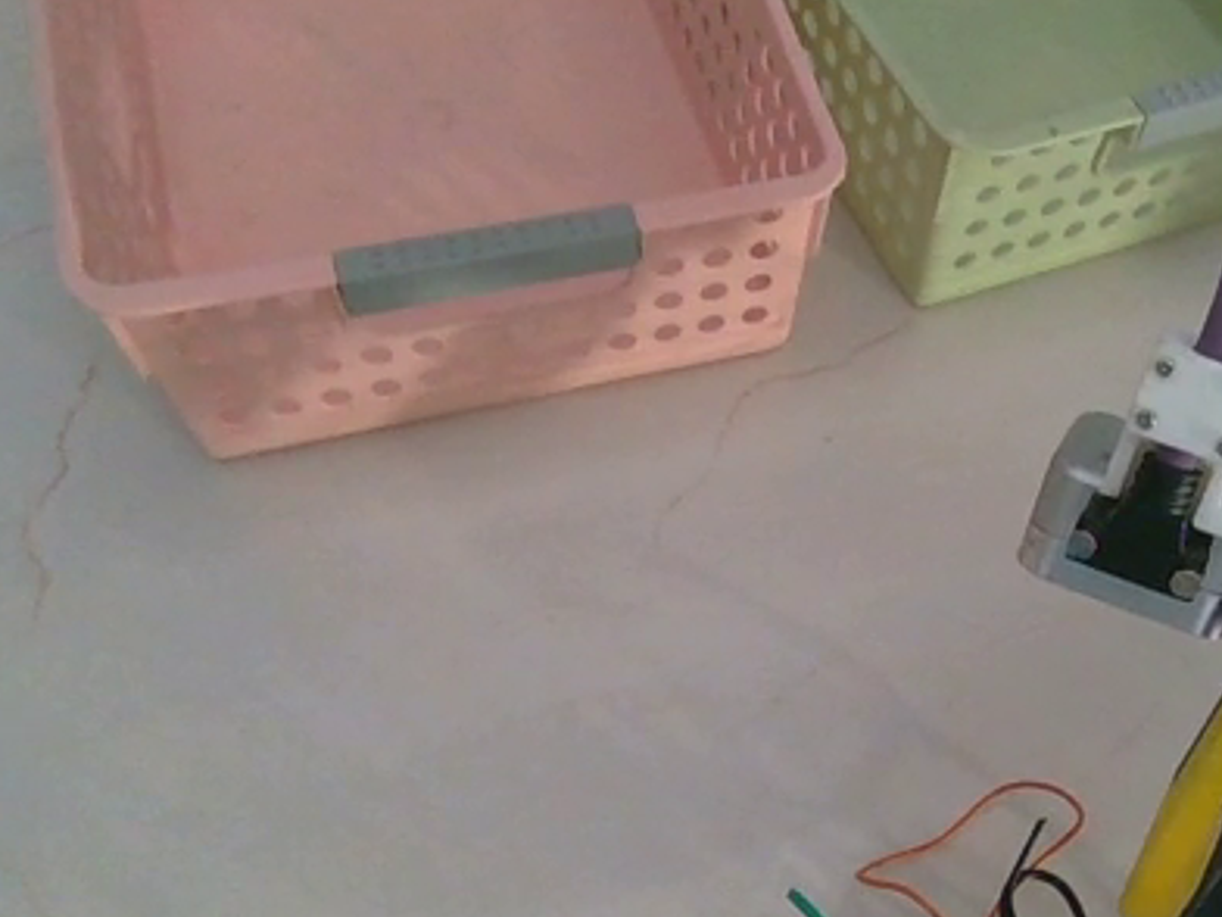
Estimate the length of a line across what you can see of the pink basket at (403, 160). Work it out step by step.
Real size ~ 20.7 cm
Edges: (59, 185), (818, 95)
Size in the image = sqrt((818 - 59)**2 + (185 - 95)**2) = 764 px
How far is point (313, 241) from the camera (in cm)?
41.7
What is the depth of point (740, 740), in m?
0.354
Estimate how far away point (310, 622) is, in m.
0.358
